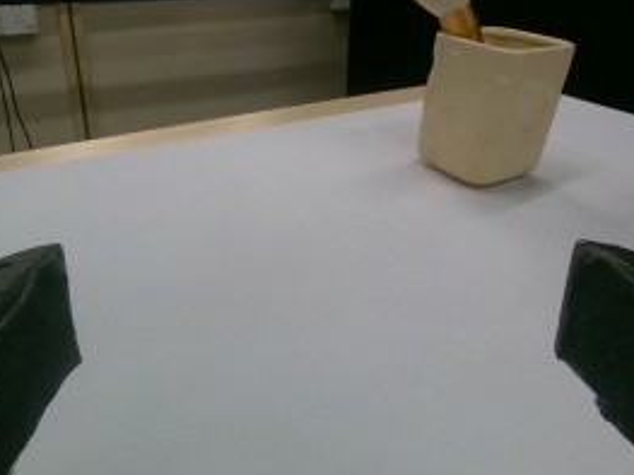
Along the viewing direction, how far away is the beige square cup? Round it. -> Depth: 38 cm.
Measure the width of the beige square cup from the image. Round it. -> About 10 cm, judging by the image.
